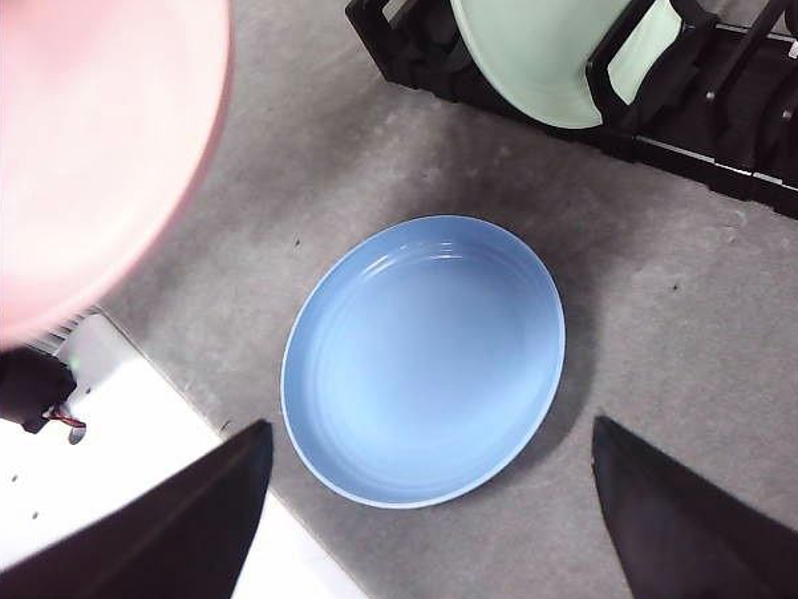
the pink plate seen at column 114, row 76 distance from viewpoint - 9.7 inches
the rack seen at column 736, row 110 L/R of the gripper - right
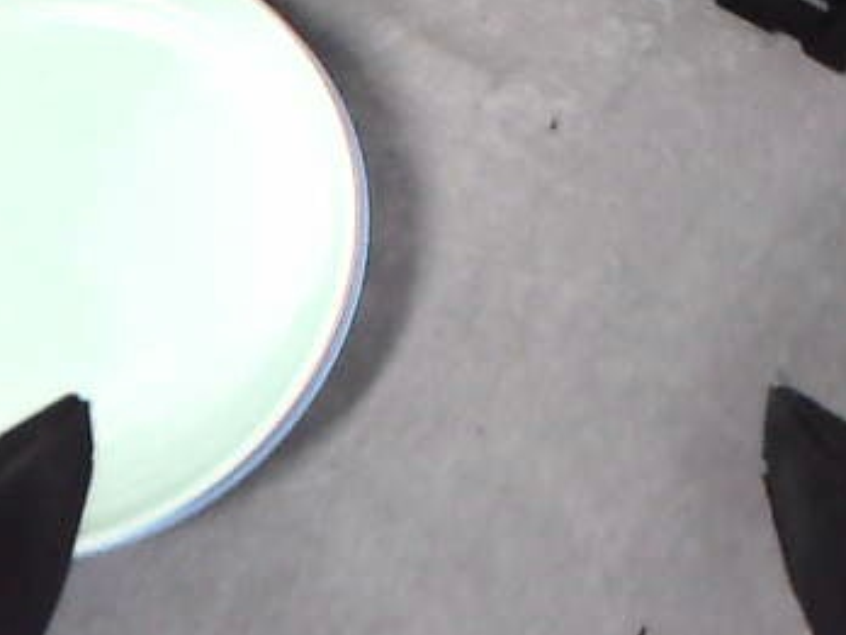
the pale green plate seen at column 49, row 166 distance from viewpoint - 14.7 inches
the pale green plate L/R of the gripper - left
